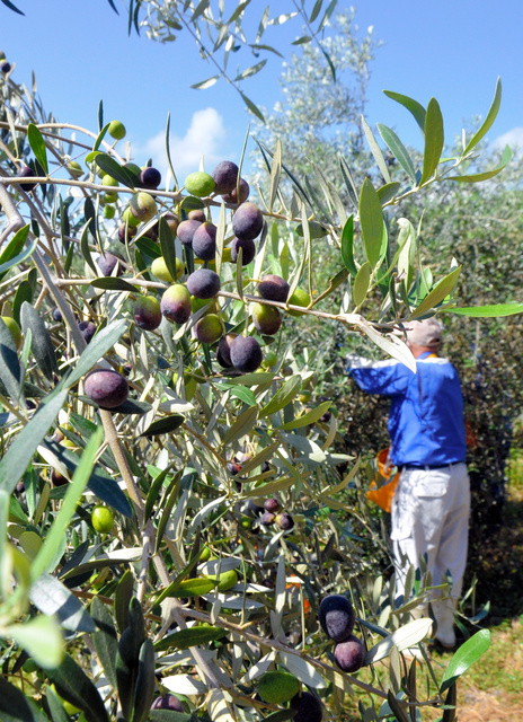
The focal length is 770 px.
Looking through the camera, the white trousers is about 4.0 m away.
Looking through the camera, the blue jacket is about 3.9 m away.
Looking through the camera, the man picking olives is about 4.0 m away.
Looking through the camera, the point at x=420, y=533 is about 4.0 m away.
Looking through the camera, the point at x=492, y=500 is about 4.6 m away.
Looking through the camera, the point at x=185, y=253 is about 1.8 m away.
